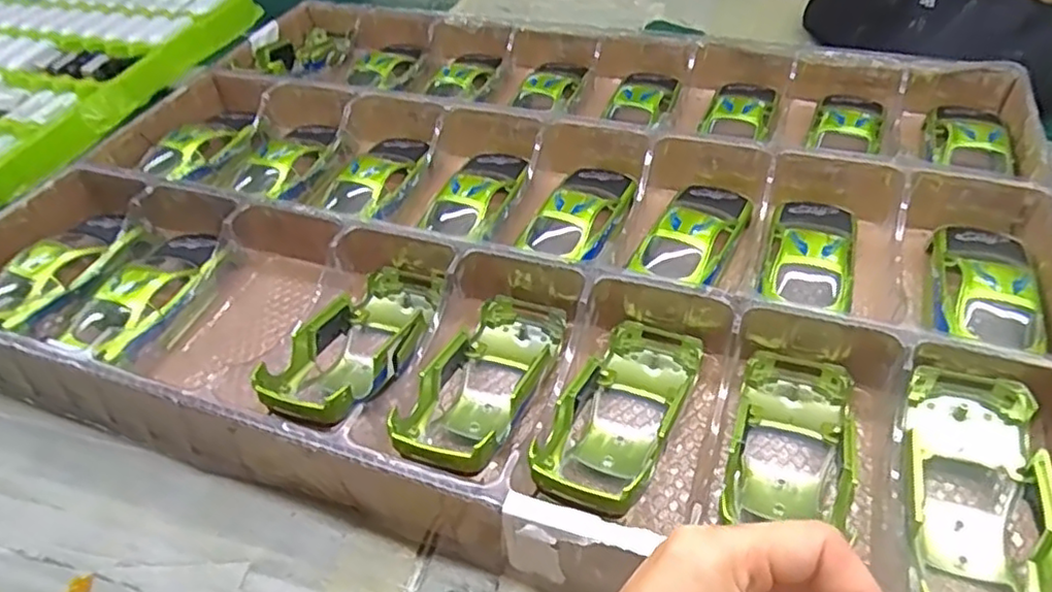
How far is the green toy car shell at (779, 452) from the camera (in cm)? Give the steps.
Opposite edges: (788, 356), (788, 520)
Actual size ≈ 8.2 cm
Size in pixels = 520 - 356 = 164 px
Focal length ≈ 660 px
Depth = focal length * actual size / size in pixels = 660 * 8.2 / 164 = 33.0 cm
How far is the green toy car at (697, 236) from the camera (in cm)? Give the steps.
Opposite edges: (719, 188), (666, 280)
Actual size ≈ 6.8 cm
Size in pixels = sqrt((719 - 666)^2 + (280 - 188)^2) = 106 px
Depth = focal length * actual size / size in pixels = 660 * 6.8 / 106 = 42.3 cm
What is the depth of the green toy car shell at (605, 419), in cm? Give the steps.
Opposite edges: (659, 328), (576, 506)
Actual size ≈ 10.0 cm
Size in pixels = sqrt((659 - 576)^2 + (506 - 328)^2) = 196 px
Depth = focal length * actual size / size in pixels = 660 * 10.0 / 196 = 33.7 cm
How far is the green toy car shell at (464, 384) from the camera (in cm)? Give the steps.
Opposite edges: (540, 306), (420, 463)
Actual size ≈ 10.6 cm
Size in pixels = sqrt((540 - 420)^2 + (463 - 306)^2) = 198 px
Depth = focal length * actual size / size in pixels = 660 * 10.6 / 198 = 35.3 cm
